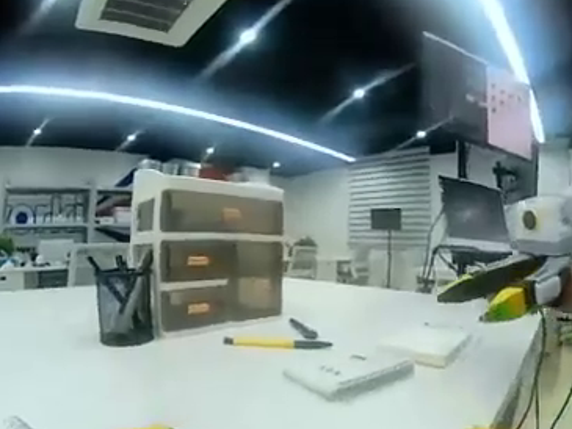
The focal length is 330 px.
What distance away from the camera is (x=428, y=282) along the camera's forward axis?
2.516m

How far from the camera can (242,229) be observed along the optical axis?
0.520 m

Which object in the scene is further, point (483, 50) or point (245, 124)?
point (245, 124)

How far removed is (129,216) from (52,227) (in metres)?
1.267

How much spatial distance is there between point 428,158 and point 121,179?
5054mm

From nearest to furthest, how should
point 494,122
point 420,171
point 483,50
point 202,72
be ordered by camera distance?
point 494,122
point 483,50
point 202,72
point 420,171

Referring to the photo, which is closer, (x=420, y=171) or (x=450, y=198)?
(x=450, y=198)

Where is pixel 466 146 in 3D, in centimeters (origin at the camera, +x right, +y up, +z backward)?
(64.9, 27.8, -107.8)

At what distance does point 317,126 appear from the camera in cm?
479.2

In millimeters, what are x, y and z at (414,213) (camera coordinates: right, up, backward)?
(2046, 58, -5043)

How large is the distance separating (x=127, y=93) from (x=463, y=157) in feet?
12.324

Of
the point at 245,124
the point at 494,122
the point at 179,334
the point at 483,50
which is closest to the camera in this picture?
the point at 179,334

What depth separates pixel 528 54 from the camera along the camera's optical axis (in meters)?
2.228

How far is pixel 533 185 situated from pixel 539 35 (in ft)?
5.746

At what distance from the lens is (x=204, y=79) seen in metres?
3.488

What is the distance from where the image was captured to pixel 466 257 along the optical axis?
3.215 ft

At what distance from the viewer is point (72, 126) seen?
4.063 m

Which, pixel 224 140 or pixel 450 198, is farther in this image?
pixel 224 140

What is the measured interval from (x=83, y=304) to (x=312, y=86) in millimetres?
3610

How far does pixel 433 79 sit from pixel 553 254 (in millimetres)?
806

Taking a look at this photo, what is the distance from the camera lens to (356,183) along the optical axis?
5.687 meters

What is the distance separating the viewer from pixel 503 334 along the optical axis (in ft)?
1.357

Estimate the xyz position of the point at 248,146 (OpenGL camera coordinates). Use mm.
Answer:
(-654, 1185, -5623)
